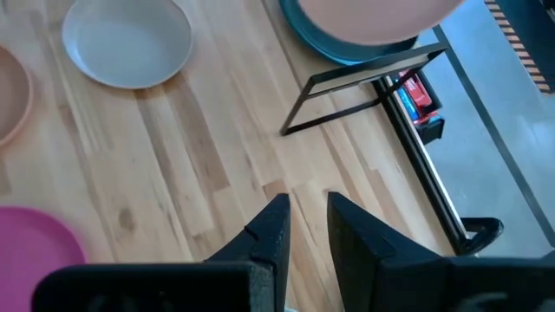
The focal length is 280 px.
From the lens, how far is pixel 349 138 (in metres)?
0.505

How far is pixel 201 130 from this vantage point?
17.67 inches

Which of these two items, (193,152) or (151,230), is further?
(193,152)

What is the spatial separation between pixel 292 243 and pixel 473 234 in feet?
1.073

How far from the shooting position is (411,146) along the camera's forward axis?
512mm

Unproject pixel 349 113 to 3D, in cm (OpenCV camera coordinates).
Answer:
(12.2, -7.8, 51.6)

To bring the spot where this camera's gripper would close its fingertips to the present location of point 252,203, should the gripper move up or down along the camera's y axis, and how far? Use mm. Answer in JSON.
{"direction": "down", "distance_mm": 54}

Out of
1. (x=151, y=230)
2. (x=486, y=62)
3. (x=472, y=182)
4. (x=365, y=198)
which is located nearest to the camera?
(x=151, y=230)

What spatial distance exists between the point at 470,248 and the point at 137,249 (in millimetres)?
529

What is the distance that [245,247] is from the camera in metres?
0.064

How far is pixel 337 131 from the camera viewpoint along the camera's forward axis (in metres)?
0.503

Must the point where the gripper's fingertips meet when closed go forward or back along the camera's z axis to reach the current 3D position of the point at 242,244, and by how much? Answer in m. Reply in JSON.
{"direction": "back", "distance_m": 0.044}

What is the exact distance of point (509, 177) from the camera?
166.0cm

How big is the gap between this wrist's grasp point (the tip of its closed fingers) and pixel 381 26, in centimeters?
24.2

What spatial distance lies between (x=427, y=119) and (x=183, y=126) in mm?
999

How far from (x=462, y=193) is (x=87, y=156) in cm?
173.8

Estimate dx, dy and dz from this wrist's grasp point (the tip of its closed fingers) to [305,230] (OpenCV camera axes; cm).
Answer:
(2.6, 9.8, 33.9)

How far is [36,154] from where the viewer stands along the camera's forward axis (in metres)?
0.388

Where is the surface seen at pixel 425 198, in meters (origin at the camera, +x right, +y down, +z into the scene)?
(0.259, 0.077, 0.509)

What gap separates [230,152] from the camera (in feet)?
1.479

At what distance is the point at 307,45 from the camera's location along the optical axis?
530mm

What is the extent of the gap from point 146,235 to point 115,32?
32.9 cm

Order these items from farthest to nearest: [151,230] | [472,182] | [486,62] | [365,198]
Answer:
[486,62] → [472,182] → [365,198] → [151,230]

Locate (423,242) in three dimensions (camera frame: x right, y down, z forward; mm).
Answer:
(246, 149, 488)

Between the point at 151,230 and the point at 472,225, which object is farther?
the point at 472,225

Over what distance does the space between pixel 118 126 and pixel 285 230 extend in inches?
16.91

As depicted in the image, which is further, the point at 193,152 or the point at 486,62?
the point at 486,62
